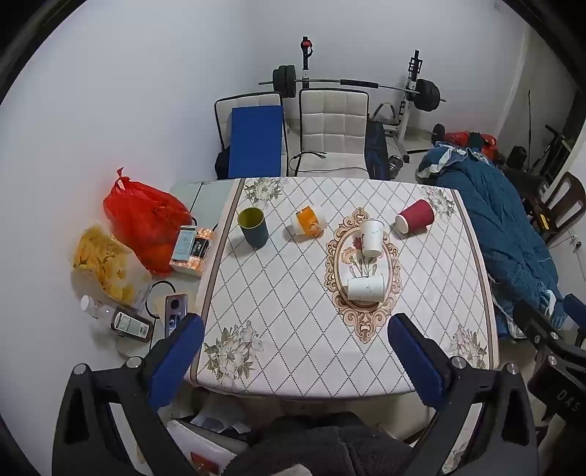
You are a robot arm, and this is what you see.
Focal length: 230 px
range the red plastic bag at pixel <147, 223> to the counter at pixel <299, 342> (m): 0.522
the dark teal cup at pixel <253, 225> aperture needed (m): 0.064
line length the orange cup at pixel <310, 220> to the red ribbed cup at pixel <415, 216> (m): 0.313
range the white paper cup at pixel <365, 288> to the dark teal cup at pixel <253, 225> (m): 0.336
